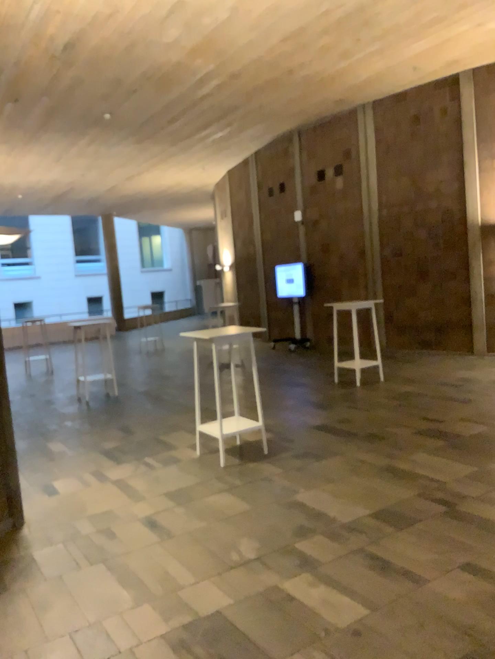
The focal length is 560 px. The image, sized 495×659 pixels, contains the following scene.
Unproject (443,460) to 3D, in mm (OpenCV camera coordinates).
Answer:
(1604, 1129, 4520)

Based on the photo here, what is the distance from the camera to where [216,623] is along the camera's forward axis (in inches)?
103

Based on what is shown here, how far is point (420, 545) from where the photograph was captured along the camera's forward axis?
3186 millimetres

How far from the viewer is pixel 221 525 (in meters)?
3.66

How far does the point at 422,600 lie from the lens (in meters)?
2.67

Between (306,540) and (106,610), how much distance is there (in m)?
1.21

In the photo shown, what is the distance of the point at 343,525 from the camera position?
11.5 feet

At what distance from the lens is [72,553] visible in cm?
346

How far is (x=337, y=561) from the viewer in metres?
3.09

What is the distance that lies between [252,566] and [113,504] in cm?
148

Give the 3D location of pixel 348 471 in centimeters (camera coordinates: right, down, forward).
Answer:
(81, 119, 445)

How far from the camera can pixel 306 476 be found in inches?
174

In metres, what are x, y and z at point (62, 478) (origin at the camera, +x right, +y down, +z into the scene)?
(-1.60, 1.36, 4.80)

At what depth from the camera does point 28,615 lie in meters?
2.84
